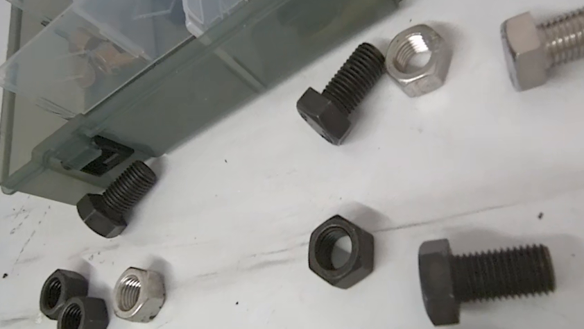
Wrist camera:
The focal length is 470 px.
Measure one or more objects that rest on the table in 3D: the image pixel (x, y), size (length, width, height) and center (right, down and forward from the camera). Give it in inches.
1. black hex bolt: [448, 280], [1.5, 0.9, 1.0], [2.5, 1.4, 5.7] in
2. black hex bolt: [328, 112], [1.6, 0.8, 0.9], [1.0, -1.1, 7.8] in

